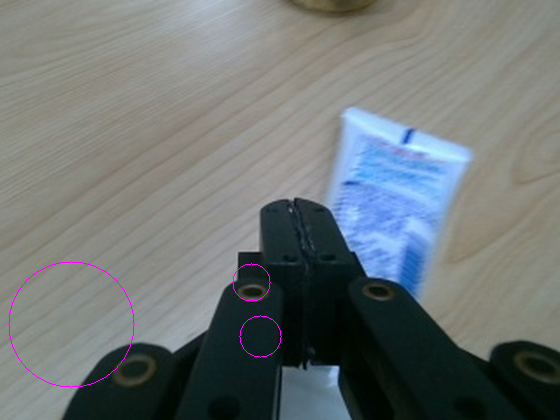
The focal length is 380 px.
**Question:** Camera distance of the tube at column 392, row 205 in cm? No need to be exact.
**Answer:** Close to 15 cm.

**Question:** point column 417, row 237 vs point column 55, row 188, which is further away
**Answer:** I'd go with point column 55, row 188.

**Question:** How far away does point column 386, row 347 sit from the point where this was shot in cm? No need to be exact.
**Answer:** Around 6 cm.

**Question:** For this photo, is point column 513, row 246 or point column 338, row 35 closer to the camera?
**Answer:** Pretty sure it's point column 513, row 246.

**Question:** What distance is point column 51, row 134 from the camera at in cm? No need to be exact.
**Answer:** I'd say 18 cm.

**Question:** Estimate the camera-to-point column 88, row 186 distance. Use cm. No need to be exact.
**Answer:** Approximately 17 cm.

